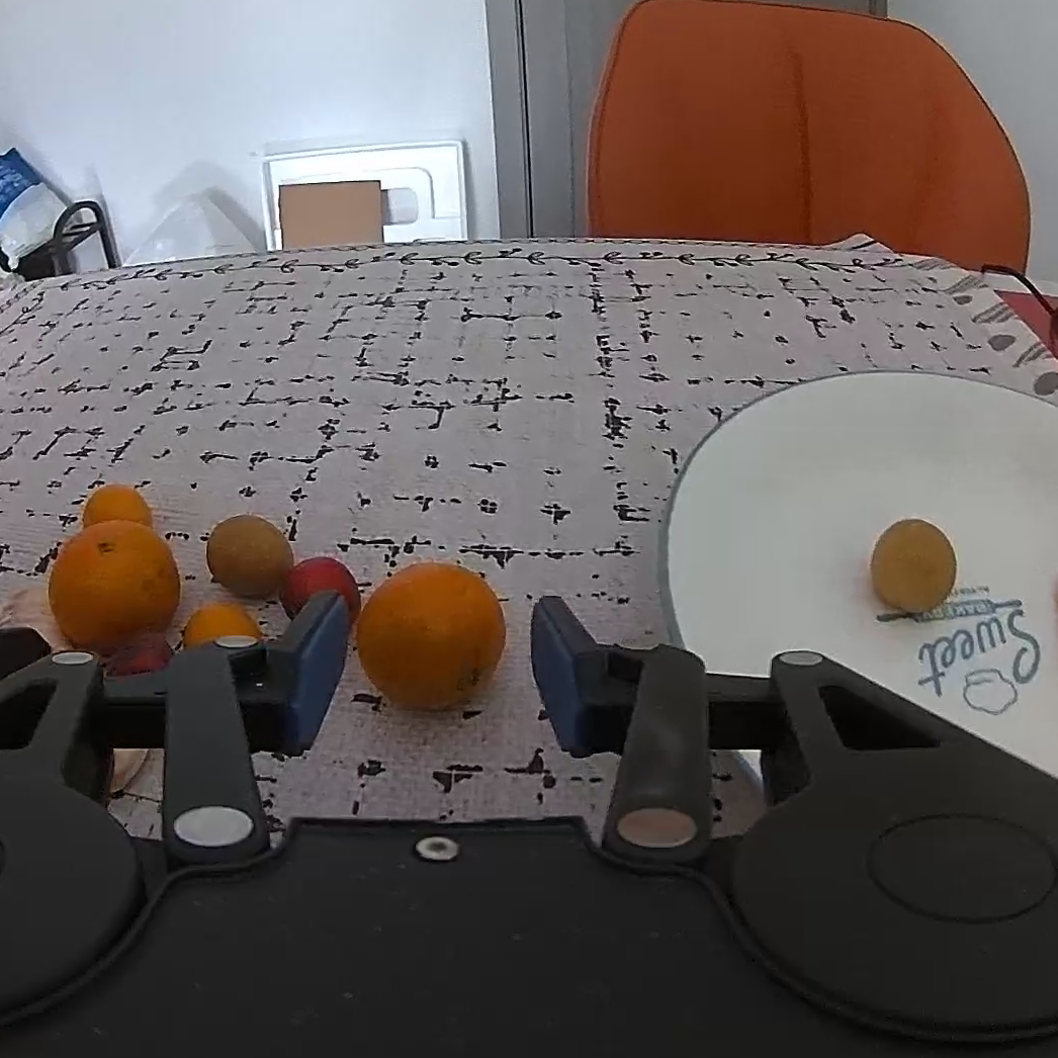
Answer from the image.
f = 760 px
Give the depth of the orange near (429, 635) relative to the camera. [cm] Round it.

18 cm.

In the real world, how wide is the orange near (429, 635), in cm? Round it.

4 cm.

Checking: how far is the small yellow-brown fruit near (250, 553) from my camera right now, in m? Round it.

0.22 m.

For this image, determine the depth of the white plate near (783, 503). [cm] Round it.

22 cm.

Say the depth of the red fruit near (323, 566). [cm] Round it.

21 cm.

